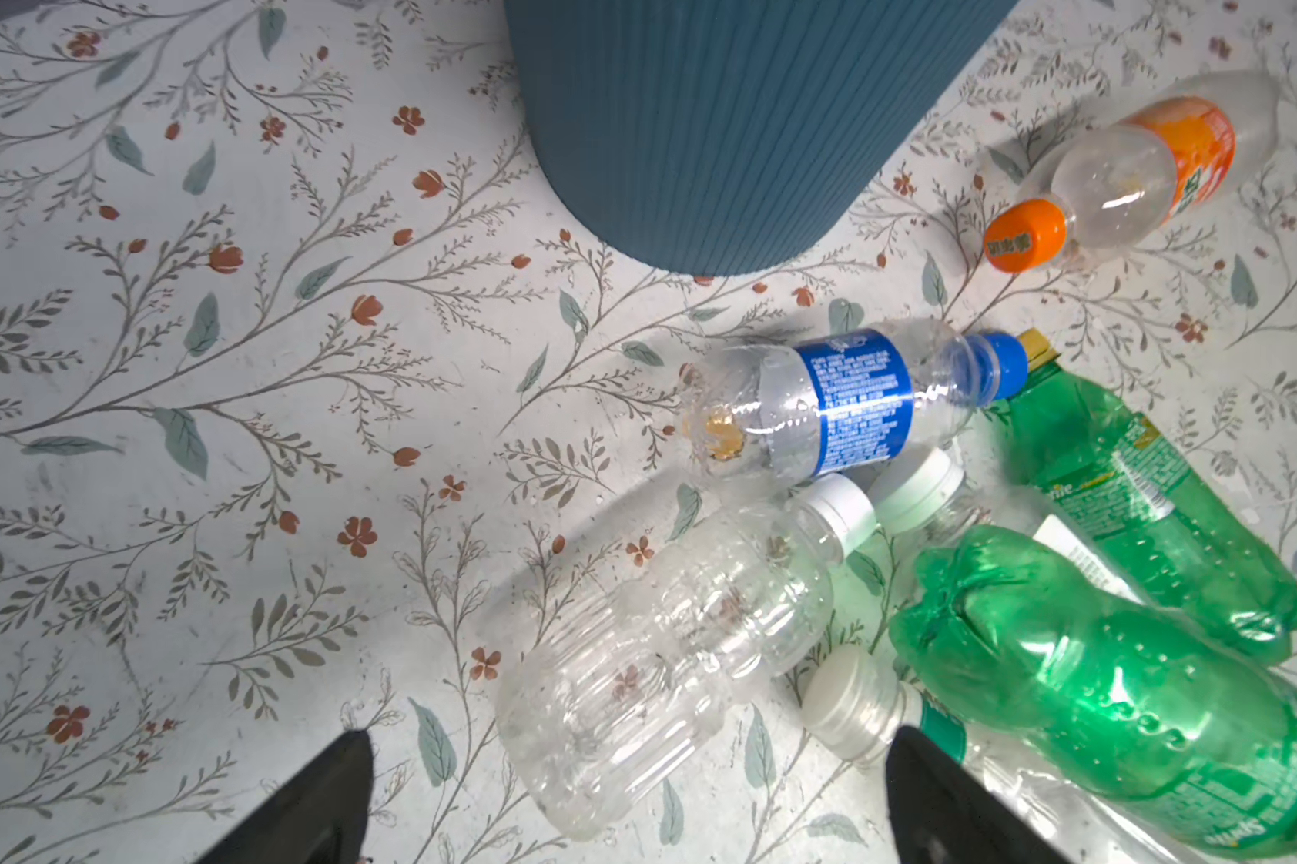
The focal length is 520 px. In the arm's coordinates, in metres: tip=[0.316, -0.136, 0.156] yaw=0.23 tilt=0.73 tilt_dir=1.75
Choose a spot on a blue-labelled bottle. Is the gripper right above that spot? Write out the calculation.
Blue-labelled bottle: pixel (839, 409)
Going straight down, the gripper lands at: (605, 676)
Error right in the picture ≈ 0.092 m
Error up in the picture ≈ 0.098 m
Picture right, in the arm's axes = (cos(yaw), sin(yaw)) = (cos(0.23), sin(0.23)) = (0.974, 0.228)
Picture up, in the arm's axes = (-sin(yaw), cos(yaw)) = (-0.228, 0.974)
Move = error right × picture right + error up × picture up = 0.092 × (0.974, 0.228) + 0.098 × (-0.228, 0.974) = (0.067, 0.116) m
Goal = tip + move = (0.316, -0.136) + (0.067, 0.116) = (0.383, -0.020) m
Length of the move = √(0.067² + 0.116²) = 0.134 m
Lined up (within 0.02 m)? 0.134 ≥ 0.02, so no
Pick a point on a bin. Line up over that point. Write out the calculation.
Bin: pixel (727, 135)
Going straight down, the gripper lands at: (605, 676)
Error right in the picture ≈ 0.041 m
Error up in the picture ≈ 0.180 m
Picture right, in the arm's axes = (cos(yaw), sin(yaw)) = (cos(0.23), sin(0.23)) = (0.974, 0.228)
Picture up, in the arm's axes = (-sin(yaw), cos(yaw)) = (-0.228, 0.974)
Move = error right × picture right + error up × picture up = 0.041 × (0.974, 0.228) + 0.180 × (-0.228, 0.974) = (-0.001, 0.185) m
Goal = tip + move = (0.316, -0.136) + (-0.001, 0.185) = (0.315, 0.049) m
Length of the move = √((-0.001)² + 0.185²) = 0.185 m
Lined up before moving (within 0.02 m)? 0.185 ≥ 0.02, so no
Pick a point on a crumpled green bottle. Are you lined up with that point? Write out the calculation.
Crumpled green bottle: pixel (1120, 688)
Going straight down, the gripper lands at: (605, 676)
Error right in the picture ≈ 0.152 m
Error up in the picture ≈ 0.003 m
Picture right, in the arm's axes = (cos(yaw), sin(yaw)) = (cos(0.23), sin(0.23)) = (0.974, 0.228)
Picture up, in the arm's axes = (-sin(yaw), cos(yaw)) = (-0.228, 0.974)
Move = error right × picture right + error up × picture up = 0.152 × (0.974, 0.228) + 0.003 × (-0.228, 0.974) = (0.147, 0.038) m
Goal = tip + move = (0.316, -0.136) + (0.147, 0.038) = (0.463, -0.098) m
Length of the move = √(0.147² + 0.038²) = 0.152 m
Lined up (within 0.02 m)? 0.152 ≥ 0.02, so no
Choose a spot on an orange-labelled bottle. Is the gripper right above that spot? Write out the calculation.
Orange-labelled bottle: pixel (1143, 160)
Going straight down, the gripper lands at: (605, 676)
Error right in the picture ≈ 0.256 m
Error up in the picture ≈ 0.220 m
Picture right, in the arm's axes = (cos(yaw), sin(yaw)) = (cos(0.23), sin(0.23)) = (0.974, 0.228)
Picture up, in the arm's axes = (-sin(yaw), cos(yaw)) = (-0.228, 0.974)
Move = error right × picture right + error up × picture up = 0.256 × (0.974, 0.228) + 0.220 × (-0.228, 0.974) = (0.199, 0.273) m
Goal = tip + move = (0.316, -0.136) + (0.199, 0.273) = (0.515, 0.137) m
Length of the move = √(0.199² + 0.273²) = 0.338 m
Lined up (within 0.02 m)? 0.338 ≥ 0.02, so no
